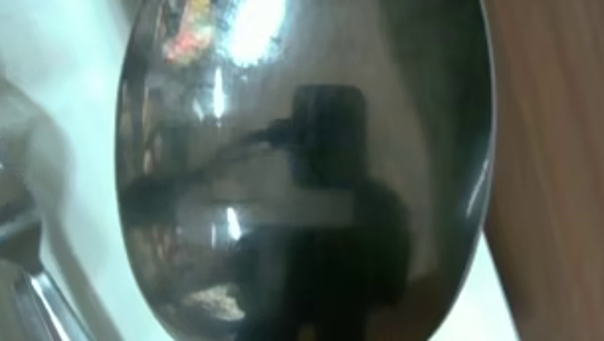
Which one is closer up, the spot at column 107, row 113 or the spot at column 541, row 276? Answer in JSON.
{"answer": "spot at column 107, row 113"}
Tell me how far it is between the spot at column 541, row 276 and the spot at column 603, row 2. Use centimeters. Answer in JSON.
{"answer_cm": 16.7}
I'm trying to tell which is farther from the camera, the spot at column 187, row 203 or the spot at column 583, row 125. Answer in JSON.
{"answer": "spot at column 583, row 125"}
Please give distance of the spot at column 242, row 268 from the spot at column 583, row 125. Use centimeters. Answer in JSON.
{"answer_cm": 34.0}
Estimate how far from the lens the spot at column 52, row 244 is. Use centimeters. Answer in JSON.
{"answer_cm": 27.7}
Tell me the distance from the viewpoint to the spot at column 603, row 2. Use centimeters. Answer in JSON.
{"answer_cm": 38.6}
